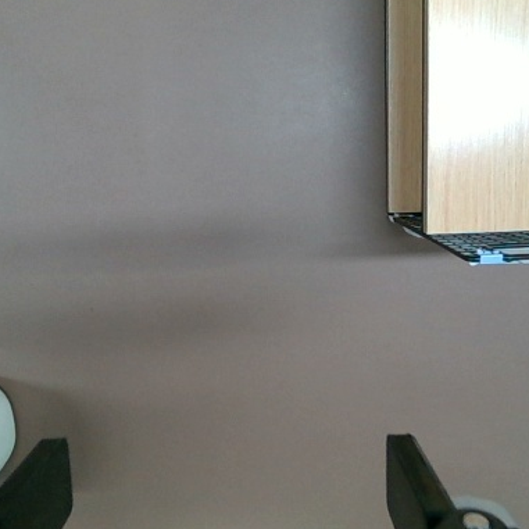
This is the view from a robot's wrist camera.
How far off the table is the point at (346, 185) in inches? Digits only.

0.0

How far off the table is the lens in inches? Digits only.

24.0

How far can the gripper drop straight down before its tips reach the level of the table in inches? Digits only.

18.4

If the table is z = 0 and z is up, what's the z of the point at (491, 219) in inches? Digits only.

5.9

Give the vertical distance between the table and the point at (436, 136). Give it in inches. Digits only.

5.8

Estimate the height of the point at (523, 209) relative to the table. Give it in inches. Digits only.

5.8

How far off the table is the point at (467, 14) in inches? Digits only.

5.7

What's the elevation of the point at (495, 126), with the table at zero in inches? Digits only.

5.7

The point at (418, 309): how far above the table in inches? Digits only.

0.0

